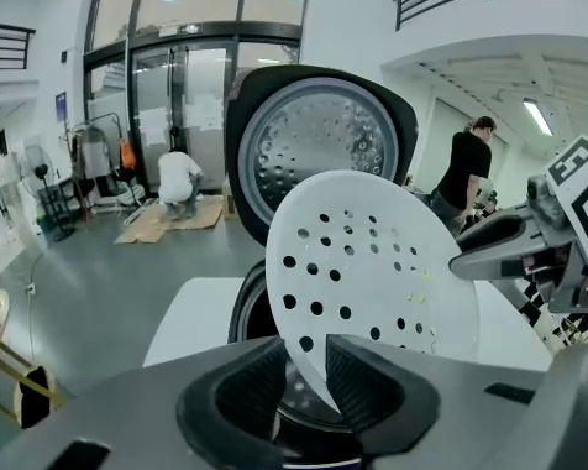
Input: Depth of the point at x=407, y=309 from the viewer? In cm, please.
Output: 16.0 cm.
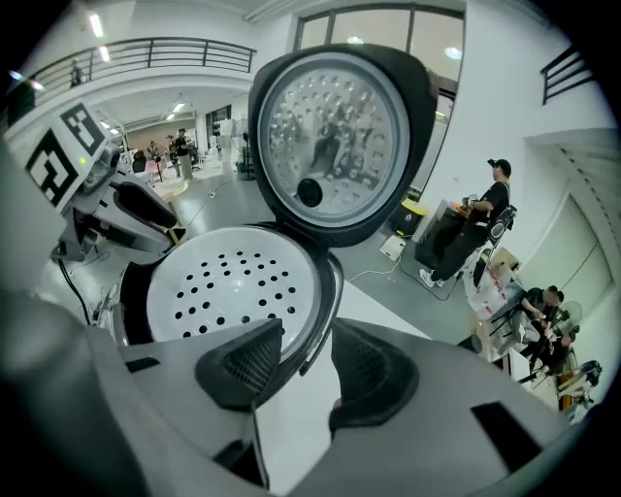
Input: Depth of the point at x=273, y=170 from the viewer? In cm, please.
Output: 24.2 cm.
